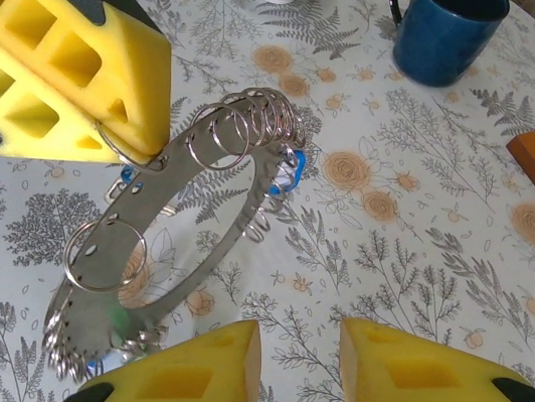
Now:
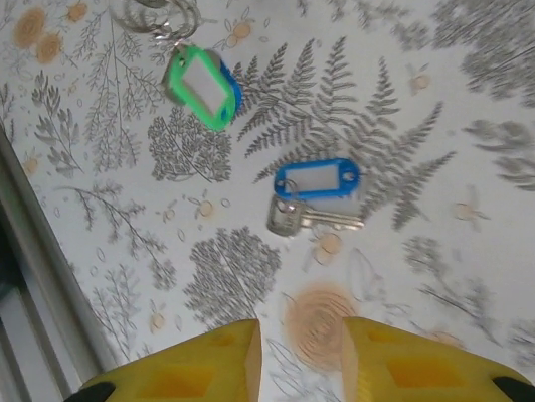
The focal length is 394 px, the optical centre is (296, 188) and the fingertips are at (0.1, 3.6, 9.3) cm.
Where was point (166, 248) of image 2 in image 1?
[5, 190]
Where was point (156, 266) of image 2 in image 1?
out of view
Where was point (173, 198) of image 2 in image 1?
[30, 157]
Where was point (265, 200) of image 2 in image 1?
[110, 180]
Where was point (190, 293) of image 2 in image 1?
[12, 229]
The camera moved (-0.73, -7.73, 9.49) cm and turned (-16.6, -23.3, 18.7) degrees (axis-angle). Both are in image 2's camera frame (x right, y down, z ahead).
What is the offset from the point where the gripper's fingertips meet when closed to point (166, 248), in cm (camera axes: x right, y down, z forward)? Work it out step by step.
Match in image 1: (5, 190)
Lens distortion: small
With the camera's turn undone = (5, 190) rotated by (16.6, 23.3, -18.7) degrees = (197, 139)
Shift in y = 139 − 248 = -109 px
Pixels from centre = 139 − 188 = -49 px
Depth = (focal length × move down − pixels from centre × move ahead) ÷ shift = (394 × (-7.73) − (-49) × 9.49) ÷ (-109) = (-3045.62 − (-465.01)) ÷ (-109) = -2580.61 ÷ (-109) = 23.7 cm
Right of the camera = (x − centre x) × depth ÷ focal length = (166 − 296) × 23.7 ÷ 394 = -7.8 cm
Down from the camera = (y − centre y) × depth ÷ focal length = (248 − 188) × 23.7 ÷ 394 = 3.6 cm
From the fingertips = (right, down, depth) − fingertips = (-7.8, 3.6, 23.7) − (0.1, 3.6, 9.3) = (-7.9, 0.0, 14.4) cm
Between the fingers? no
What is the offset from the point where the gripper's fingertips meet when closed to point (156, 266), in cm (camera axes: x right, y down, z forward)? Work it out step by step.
Match in image 1: out of view, so can't triangulate
Depth ≈ 24.1 cm
Right of the camera = (x − centre x) × depth ÷ focal length = (156 − 296) × 24.1 ÷ 394 = -8.6 cm
Down from the camera = (y − centre y) × depth ÷ focal length = (266 − 188) × 24.1 ÷ 394 = 4.8 cm
From the fingertips = (right, down, depth) − fingertips = (-8.6, 4.8, 24.1) − (0.1, 3.6, 9.3) = (-8.7, 1.2, 14.8) cm
Between the fingers? no
